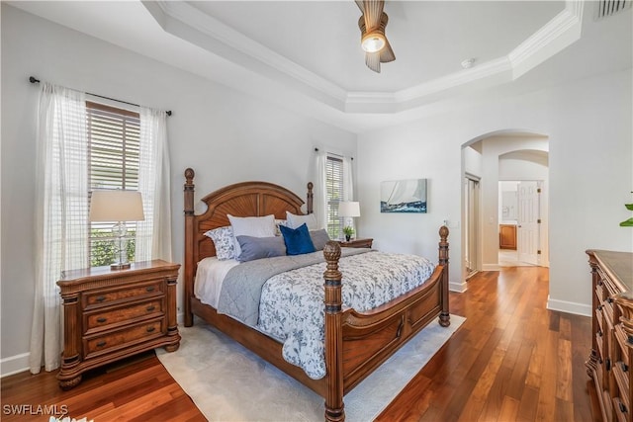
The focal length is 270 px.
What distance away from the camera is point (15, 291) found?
217 centimetres

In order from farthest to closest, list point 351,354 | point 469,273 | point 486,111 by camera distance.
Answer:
point 469,273, point 486,111, point 351,354

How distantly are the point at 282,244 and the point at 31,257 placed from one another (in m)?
2.15

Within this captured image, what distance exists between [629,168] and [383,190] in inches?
125

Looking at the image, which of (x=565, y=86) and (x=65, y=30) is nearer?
(x=65, y=30)

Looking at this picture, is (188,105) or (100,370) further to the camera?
(188,105)

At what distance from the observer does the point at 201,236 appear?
321 centimetres

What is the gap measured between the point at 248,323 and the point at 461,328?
93.5 inches

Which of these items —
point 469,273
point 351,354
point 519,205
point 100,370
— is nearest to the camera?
point 351,354

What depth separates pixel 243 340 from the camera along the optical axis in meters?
2.33

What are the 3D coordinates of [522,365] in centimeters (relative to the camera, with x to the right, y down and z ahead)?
(175, 131, 231)

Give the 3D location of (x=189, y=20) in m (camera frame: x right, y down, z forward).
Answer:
(-1.21, -1.81, 2.58)

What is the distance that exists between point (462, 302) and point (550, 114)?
2.83 metres

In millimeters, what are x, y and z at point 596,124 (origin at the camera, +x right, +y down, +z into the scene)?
(3437, -1067, 3330)

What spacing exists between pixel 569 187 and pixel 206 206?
15.2 ft

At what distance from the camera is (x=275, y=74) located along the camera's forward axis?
3.42m

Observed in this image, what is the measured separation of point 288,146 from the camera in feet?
14.4

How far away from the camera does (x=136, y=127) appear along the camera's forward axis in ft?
9.27

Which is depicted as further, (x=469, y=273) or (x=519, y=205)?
(x=519, y=205)

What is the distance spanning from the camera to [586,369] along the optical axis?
2.22 metres

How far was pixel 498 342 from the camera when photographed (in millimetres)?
2705

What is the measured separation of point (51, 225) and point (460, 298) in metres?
4.88

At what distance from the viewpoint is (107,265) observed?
2.57 metres
